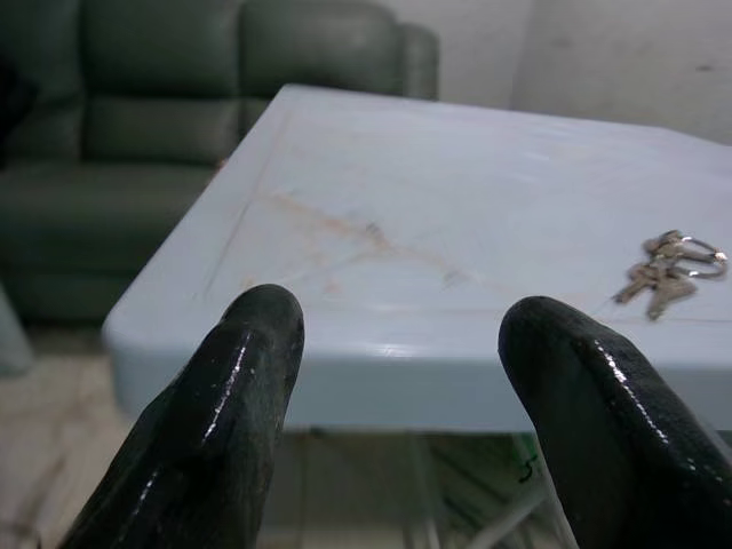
(1) What distance is the point at column 172, row 261 from the camera at?
Solution: It's about 245 mm away.
(2) What's the z-distance of the point at column 135, row 318 from the camera?
Solution: Estimated at 197 mm.
(3) If you stretched a string from the point at column 135, row 318 straight to the point at column 604, row 419, how long would it be?
Solution: Straight line: 187 mm.
(4) How distant is the point at column 599, row 342 from the point at column 339, row 357?
Solution: It's about 134 mm.
(5) So how much further back is the point at column 379, row 499 than the point at column 166, row 340, then?
Solution: Roughly 729 mm farther from the camera.
(6) the depth at the point at column 604, row 419?
Solution: The point at column 604, row 419 sits about 66 mm away.
